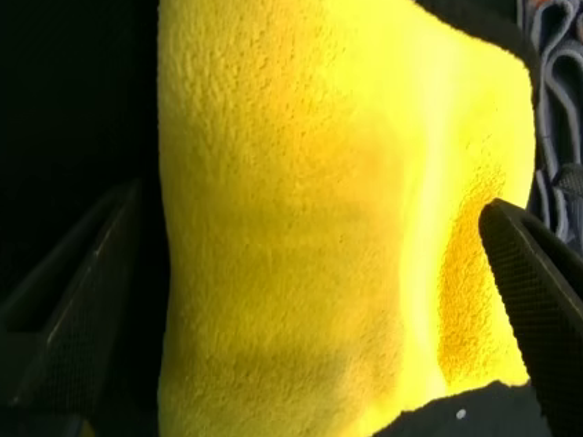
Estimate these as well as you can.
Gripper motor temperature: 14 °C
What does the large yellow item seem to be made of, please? Soft, fuzzy fabric
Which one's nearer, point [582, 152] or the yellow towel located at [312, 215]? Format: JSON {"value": "yellow towel located at [312, 215]"}
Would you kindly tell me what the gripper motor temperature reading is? The gripper motor temperature reading is 14 °C.
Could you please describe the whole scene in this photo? A bright yellow, fuzzy towel fills most of the view, with strong light falling on its right side. Dark gripper fingers reach in from the left and right edges, and the area around the towel is mostly black. In the upper right corner there is some grey-blue material with pale, wavy edges.
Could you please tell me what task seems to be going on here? Handling or picking up a towel
